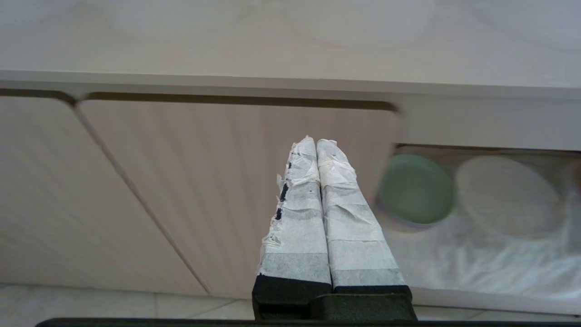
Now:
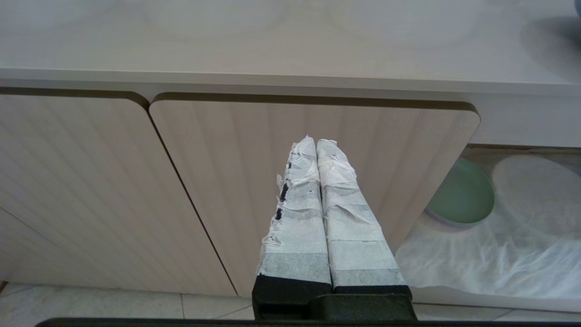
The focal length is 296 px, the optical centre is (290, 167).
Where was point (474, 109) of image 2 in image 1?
[393, 108]
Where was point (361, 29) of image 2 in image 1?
[290, 30]
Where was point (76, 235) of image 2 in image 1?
[37, 234]
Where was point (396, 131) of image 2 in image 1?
[319, 131]
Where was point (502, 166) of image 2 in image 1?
[467, 167]
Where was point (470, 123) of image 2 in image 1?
[390, 123]
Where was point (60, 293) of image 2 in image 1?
[33, 292]
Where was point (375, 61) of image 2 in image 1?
[293, 62]
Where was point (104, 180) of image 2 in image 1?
[49, 179]
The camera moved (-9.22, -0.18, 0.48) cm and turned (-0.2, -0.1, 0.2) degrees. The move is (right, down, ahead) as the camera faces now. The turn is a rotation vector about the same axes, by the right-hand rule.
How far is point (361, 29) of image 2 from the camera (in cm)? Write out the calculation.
In image 1: (290, 30)
Lens distortion: small
With the camera's turn undone = (290, 30) rotated by (0.2, 0.1, -0.2) degrees = (290, 29)
Parallax in x = 290 - 361 = -71 px
Pixels from centre = 290 - 290 = 0 px
Depth = (focal length * move right - pixels from centre * move ahead) / parallax = (296 * (-9.22) - 0 * 0.48) / (-71) = (-2729.12 - 0) / (-71) = -2729.12 / (-71) = 38.4 cm
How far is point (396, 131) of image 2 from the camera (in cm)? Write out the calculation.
In image 1: (319, 131)
Lens distortion: small
With the camera's turn undone = (319, 131) rotated by (0.2, 0.1, -0.2) degrees = (319, 130)
Parallax in x = 319 - 396 = -77 px
Pixels from centre = 319 - 290 = 29 px
Depth = (focal length * move right - pixels from centre * move ahead) / parallax = (296 * (-9.22) - 29 * 0.48) / (-77) = (-2729.12 - 13.92) / (-77) = -2743.04 / (-77) = 35.6 cm
